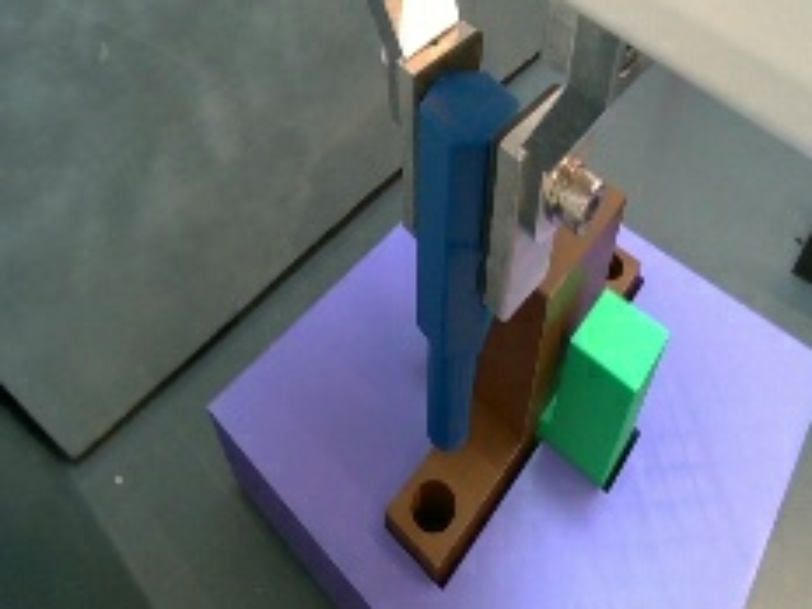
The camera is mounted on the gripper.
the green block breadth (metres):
0.032
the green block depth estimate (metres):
0.214
